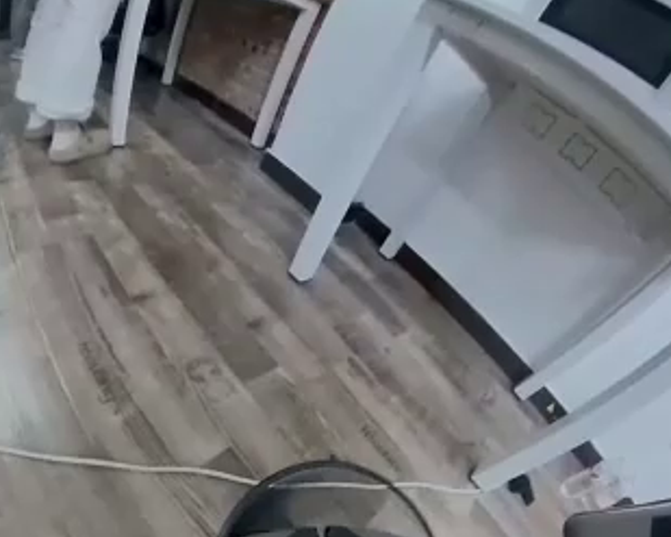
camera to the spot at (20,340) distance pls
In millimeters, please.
456 millimeters from the camera.
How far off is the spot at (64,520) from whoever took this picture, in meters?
The spot at (64,520) sits about 0.28 meters away.
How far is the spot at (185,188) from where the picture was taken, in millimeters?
Approximately 1125 millimeters.
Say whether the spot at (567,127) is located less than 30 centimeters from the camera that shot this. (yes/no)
no
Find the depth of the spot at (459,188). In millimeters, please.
1191 millimeters.
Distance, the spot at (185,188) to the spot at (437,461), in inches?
About 46 inches.
